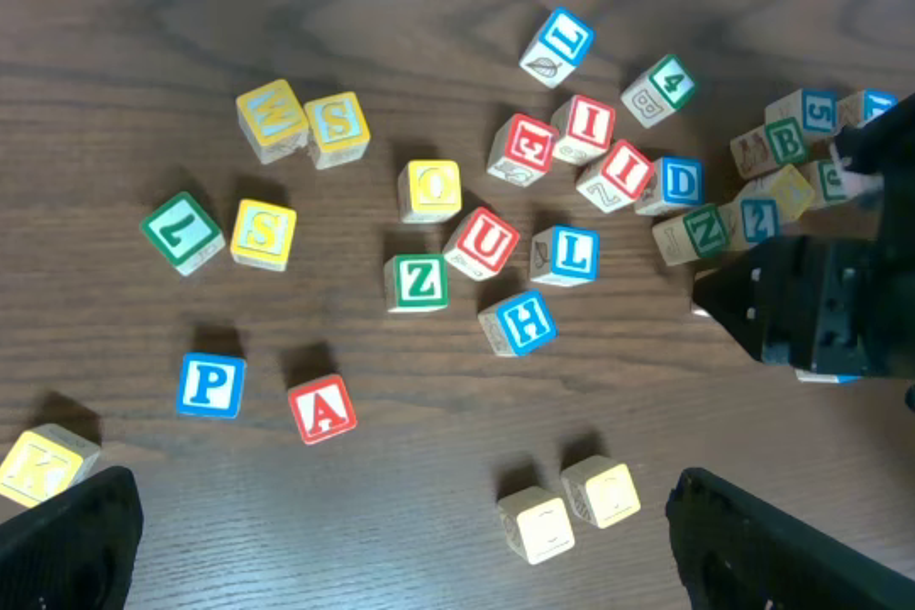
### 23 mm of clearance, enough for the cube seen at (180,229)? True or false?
false

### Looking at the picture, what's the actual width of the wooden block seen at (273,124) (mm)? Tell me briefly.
The width across the wooden block seen at (273,124) works out to 34 mm.

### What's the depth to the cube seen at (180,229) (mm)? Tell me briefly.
Looking through the camera, the cube seen at (180,229) is about 283 mm away.

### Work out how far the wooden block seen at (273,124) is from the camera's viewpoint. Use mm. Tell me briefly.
The wooden block seen at (273,124) lies at roughly 298 mm from the camera.

